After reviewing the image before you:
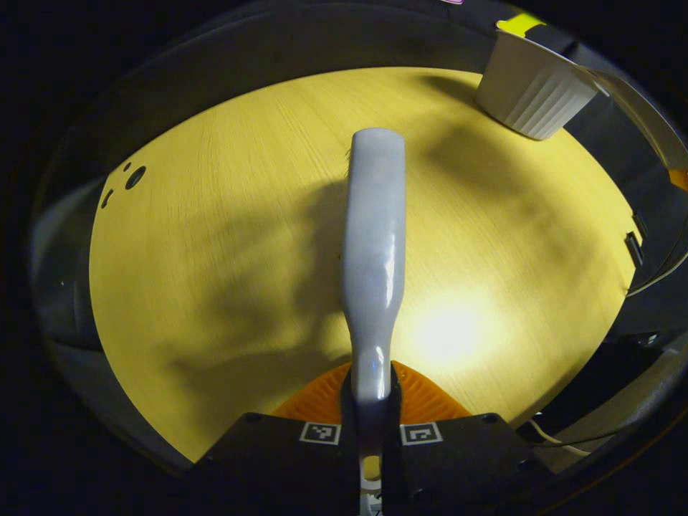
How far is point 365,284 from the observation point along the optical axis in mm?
95

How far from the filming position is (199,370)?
148 mm

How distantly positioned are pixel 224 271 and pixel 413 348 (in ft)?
0.535

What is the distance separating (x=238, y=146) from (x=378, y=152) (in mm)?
188

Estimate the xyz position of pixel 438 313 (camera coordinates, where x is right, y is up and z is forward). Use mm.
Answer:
(69, -47, 155)

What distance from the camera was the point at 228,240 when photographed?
179 mm

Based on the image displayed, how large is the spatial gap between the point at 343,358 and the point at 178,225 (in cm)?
21.3

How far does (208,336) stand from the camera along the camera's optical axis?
0.157m

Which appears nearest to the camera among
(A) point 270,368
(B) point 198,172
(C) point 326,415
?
(C) point 326,415

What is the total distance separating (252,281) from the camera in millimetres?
168

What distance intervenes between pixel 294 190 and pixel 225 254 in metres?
0.085

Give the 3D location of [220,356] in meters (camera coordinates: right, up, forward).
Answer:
(-0.105, -0.089, 0.152)

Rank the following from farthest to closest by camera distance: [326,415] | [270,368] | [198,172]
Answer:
[198,172] → [270,368] → [326,415]

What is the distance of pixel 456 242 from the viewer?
0.169 metres

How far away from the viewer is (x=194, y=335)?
0.514 feet

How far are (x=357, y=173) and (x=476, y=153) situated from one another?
0.181 metres

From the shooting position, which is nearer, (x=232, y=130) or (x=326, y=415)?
(x=326, y=415)

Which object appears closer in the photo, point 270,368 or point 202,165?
point 270,368

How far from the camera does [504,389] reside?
0.130 m

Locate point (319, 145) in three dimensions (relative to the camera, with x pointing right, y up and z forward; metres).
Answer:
(-0.028, 0.127, 0.203)

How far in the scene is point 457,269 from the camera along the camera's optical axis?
0.163m

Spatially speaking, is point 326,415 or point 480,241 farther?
point 480,241

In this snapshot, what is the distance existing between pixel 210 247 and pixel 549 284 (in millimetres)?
316
